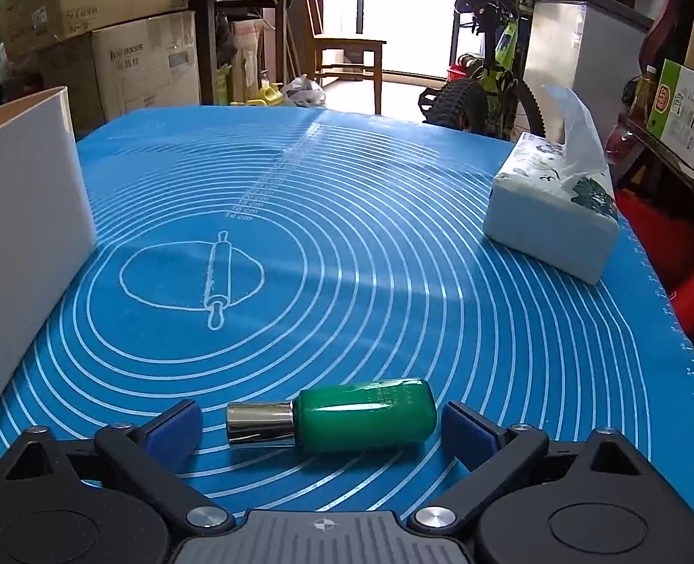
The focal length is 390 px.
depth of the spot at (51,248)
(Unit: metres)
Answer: About 0.174 m.
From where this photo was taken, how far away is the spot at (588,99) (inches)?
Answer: About 38.2 in.
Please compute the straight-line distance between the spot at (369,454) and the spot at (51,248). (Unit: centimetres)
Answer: About 20.1 cm.
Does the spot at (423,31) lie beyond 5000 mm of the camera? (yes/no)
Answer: No.
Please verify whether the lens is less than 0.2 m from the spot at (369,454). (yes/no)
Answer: Yes.
